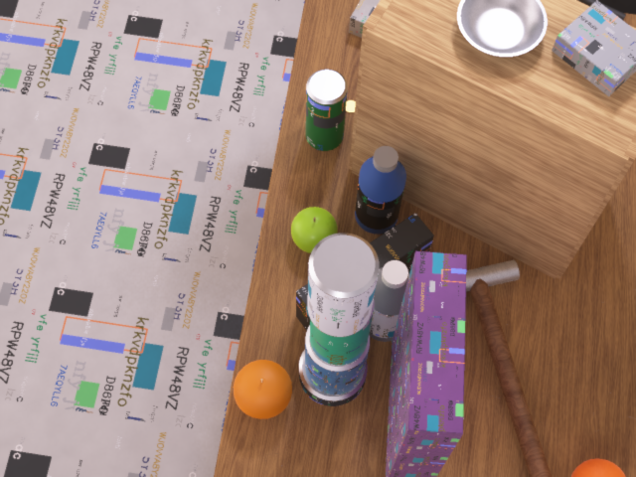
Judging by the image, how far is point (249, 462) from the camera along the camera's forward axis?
130.4 cm

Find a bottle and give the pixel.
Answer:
[388, 299]

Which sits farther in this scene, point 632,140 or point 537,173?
point 537,173

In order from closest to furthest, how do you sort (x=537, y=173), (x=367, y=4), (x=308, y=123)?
(x=537, y=173) < (x=308, y=123) < (x=367, y=4)

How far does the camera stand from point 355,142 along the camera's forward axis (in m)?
1.39

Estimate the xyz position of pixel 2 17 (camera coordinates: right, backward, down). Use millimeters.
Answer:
(-755, -2547, -529)

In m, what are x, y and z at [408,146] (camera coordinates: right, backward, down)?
(0.113, -1.320, -0.114)

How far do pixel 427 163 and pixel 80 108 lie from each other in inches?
52.28

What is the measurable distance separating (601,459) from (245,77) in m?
1.47

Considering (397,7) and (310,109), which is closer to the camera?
(397,7)

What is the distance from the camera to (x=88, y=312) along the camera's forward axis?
2253 mm

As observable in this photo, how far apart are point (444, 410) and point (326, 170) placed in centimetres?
52.2

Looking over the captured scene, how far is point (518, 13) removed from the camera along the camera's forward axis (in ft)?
3.81

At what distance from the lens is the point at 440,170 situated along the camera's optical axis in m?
1.33

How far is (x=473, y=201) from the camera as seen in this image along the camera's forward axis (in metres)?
1.35

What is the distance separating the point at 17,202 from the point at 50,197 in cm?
7.2

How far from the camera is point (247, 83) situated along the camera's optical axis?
248.5cm

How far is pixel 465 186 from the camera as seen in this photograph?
132.8cm

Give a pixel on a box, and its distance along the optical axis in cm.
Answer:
[427,368], 104.5 cm
